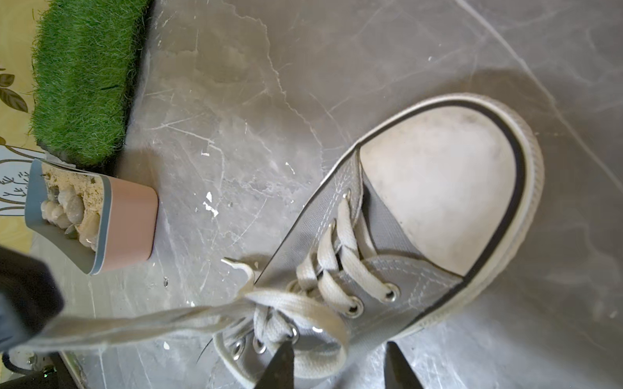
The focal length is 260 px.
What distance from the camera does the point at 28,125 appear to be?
0.558 metres

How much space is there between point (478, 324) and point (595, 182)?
7.7 cm

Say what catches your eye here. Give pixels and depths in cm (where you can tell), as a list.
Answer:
- flat pale-grey lace (145, 322)
- grey canvas sneaker (377, 253): 11.0 cm

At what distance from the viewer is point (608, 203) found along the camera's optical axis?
0.098 meters

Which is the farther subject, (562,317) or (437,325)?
(437,325)

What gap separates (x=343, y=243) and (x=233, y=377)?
0.083m

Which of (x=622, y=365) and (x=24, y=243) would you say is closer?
(x=622, y=365)

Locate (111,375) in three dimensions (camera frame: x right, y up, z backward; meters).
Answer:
(-0.244, -0.208, -0.338)

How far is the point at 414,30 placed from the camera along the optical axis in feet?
0.503

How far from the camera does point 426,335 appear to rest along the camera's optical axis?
13.4 centimetres

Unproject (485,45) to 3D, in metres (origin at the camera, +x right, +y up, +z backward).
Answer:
(0.090, 0.072, -0.131)

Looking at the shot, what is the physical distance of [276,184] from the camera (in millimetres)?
206

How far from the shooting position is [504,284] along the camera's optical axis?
11.6cm

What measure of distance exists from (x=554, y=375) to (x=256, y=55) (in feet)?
0.883

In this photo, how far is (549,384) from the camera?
103mm

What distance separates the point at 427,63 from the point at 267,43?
0.137 metres

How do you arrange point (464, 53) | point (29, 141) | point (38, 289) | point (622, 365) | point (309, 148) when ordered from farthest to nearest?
point (29, 141) > point (309, 148) > point (464, 53) > point (622, 365) > point (38, 289)

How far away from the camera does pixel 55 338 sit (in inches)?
2.77
